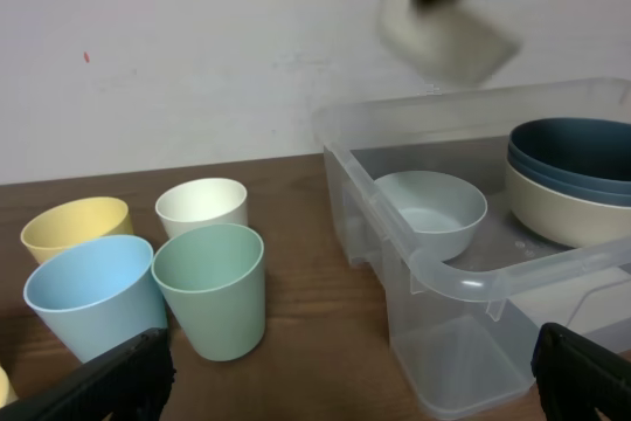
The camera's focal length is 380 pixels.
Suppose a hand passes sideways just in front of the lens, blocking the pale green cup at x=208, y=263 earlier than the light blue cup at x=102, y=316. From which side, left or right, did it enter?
Right.
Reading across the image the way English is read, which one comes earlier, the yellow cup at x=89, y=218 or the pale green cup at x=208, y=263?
The yellow cup.
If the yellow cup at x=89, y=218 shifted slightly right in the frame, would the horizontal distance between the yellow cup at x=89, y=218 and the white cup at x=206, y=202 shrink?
Yes.
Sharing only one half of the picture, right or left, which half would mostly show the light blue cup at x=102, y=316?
Left.
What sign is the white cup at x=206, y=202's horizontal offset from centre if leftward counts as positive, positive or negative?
Positive.
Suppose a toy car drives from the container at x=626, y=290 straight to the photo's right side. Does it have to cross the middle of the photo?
No.
